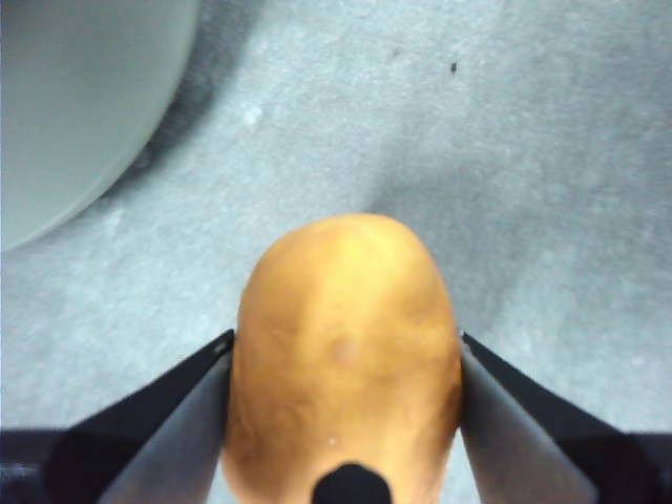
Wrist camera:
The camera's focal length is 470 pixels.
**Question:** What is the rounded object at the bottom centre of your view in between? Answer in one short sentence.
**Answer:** It is between the two gripper fingers.

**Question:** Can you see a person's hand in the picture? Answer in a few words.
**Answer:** No, no hand is visible.

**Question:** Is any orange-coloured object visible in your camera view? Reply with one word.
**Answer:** Yes

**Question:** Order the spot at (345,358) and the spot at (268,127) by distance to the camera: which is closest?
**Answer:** The spot at (345,358) is closer to the camera.

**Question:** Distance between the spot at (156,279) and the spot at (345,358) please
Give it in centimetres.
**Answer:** Looks like 15.8cm.

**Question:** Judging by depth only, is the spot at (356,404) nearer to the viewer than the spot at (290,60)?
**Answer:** yep

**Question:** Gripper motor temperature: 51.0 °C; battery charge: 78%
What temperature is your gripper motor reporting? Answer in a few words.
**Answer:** 51.0 °C

